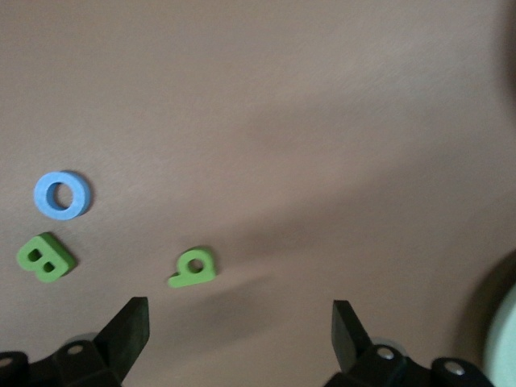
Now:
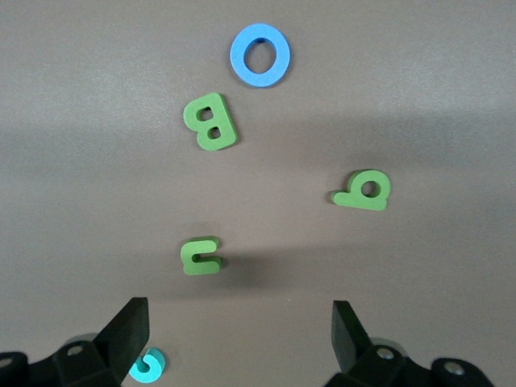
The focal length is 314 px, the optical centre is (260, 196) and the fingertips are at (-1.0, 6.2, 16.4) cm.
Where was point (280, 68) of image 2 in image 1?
[79, 199]
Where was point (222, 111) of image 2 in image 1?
[49, 248]
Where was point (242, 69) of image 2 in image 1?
[49, 211]
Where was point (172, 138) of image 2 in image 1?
[14, 282]
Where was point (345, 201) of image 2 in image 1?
[180, 283]
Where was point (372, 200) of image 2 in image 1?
[201, 274]
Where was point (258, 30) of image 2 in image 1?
[50, 178]
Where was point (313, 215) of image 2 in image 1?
[160, 302]
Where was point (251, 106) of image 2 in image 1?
[73, 234]
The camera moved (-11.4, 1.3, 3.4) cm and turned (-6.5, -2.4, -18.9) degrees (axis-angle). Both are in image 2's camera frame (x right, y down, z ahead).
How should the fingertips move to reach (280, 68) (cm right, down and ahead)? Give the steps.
Match in image 1: (79, 199)
Lens distortion: small
Corrected for the turn = (79, 199) rotated by (6.5, 2.4, 18.9) degrees = (108, 108)
Shift in x = 108 - 280 = -172 px
Pixels from centre = 108 - 260 = -152 px
Depth = (focal length * move right - pixels from centre * move ahead) / shift = (314 * (-11.4) - (-152) * 3.4) / (-172) = (-3579.6 - (-516.8)) / (-172) = -3062.8 / (-172) = 17.8 cm
Right of the camera = (x - centre x) * depth / focal length = (280 - 260) * 17.8 / 314 = 1.1 cm
Down from the camera = (y - centre y) * depth / focal length = (68 - 196) * 17.8 / 314 = -7.3 cm
From the fingertips = (right, down, depth) - fingertips = (1.1, -7.3, 17.8) - (-1.0, 6.2, 16.4) = (2.1, -13.5, 1.4) cm
Between the fingers? no
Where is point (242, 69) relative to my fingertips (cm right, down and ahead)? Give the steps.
Match in image 1: (49, 211)
Lens distortion: small
Corrected for the turn = (49, 211) rotated by (6.5, 2.4, 18.9) degrees = (77, 110)
Shift in x = 77 - 242 = -165 px
Pixels from centre = 77 - 260 = -183 px
Depth = (focal length * move right - pixels from centre * move ahead) / shift = (314 * (-11.4) - (-183) * 3.4) / (-165) = (-3579.6 - (-622.2)) / (-165) = -2957.4 / (-165) = 17.9 cm
Right of the camera = (x - centre x) * depth / focal length = (242 - 260) * 17.9 / 314 = -1.0 cm
Down from the camera = (y - centre y) * depth / focal length = (69 - 196) * 17.9 / 314 = -7.2 cm
From the fingertips = (right, down, depth) - fingertips = (-1.0, -7.2, 17.9) - (-1.0, 6.2, 16.4) = (0.0, -13.4, 1.5) cm
Between the fingers? no
